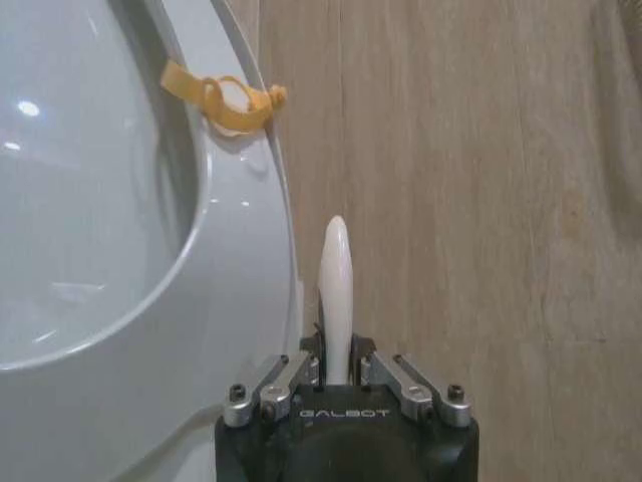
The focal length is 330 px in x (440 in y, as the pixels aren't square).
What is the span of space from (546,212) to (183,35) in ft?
1.34

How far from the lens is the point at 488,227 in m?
0.42

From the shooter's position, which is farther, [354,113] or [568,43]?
[354,113]

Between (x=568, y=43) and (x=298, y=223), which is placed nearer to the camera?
(x=568, y=43)

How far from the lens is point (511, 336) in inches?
15.56

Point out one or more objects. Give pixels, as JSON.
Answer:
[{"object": "handle", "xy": [335, 285]}, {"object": "raised lid", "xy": [89, 202]}]

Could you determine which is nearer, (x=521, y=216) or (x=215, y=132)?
(x=215, y=132)

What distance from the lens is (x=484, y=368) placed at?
1.342ft

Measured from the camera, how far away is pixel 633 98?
349mm

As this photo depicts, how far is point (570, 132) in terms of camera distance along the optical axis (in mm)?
383

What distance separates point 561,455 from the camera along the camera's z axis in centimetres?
35.5

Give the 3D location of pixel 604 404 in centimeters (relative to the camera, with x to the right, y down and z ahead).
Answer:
(29.8, 12.6, 33.9)

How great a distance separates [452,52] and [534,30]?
103mm

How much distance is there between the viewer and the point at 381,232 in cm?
51.3

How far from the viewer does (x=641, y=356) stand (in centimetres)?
32.7

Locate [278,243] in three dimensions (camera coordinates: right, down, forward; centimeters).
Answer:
(-3.0, -0.1, 22.4)

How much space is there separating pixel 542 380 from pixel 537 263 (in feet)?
0.33

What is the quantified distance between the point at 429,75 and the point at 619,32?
8.55 inches
